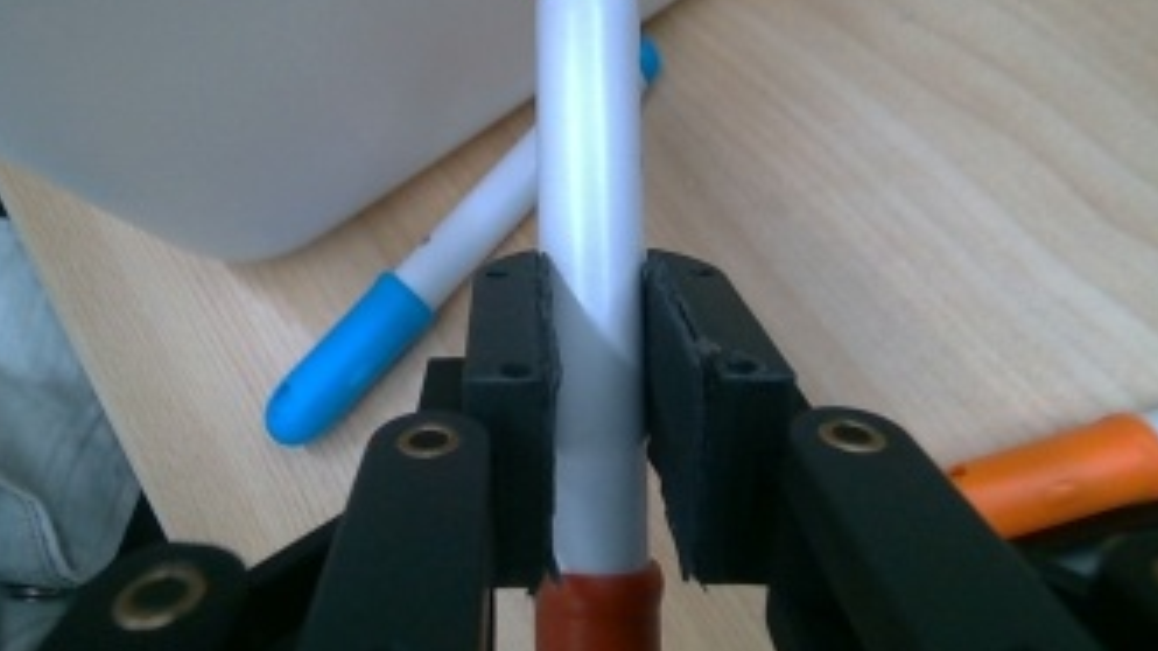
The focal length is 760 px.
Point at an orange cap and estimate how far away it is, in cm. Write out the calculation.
Position in the image: (1103, 467)
Edges: (1052, 439), (1077, 515)
Size in the image = sqrt((1077 - 1052)^2 + (515 - 439)^2) = 80 px
Physical size ≈ 1.5 cm
Distance from the camera = focal length * physical size / size in the image = 760 * 1.5 / 80 = 14.2 cm
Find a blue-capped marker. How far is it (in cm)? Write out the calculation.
Position in the image: (386, 320)
Edges: (390, 272), (433, 312)
Size in the image = sqrt((433 - 390)^2 + (312 - 272)^2) = 59 px
Physical size ≈ 1.4 cm
Distance from the camera = focal length * physical size / size in the image = 760 * 1.4 / 59 = 18.0 cm
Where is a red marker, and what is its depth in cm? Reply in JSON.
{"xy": [596, 607], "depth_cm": 9.3}
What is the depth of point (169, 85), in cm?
12.8
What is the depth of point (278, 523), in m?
0.185
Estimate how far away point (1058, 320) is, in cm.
17.4
